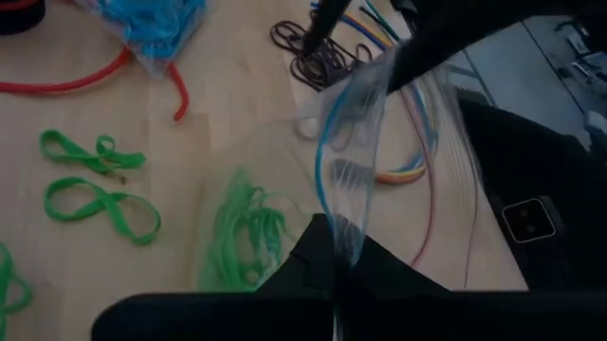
The lateral correction needed for the plastic bag at (153, 24) is to the left.
Aiming the end effector at the plastic bag at (153, 24) requires, in the camera image, a move up.
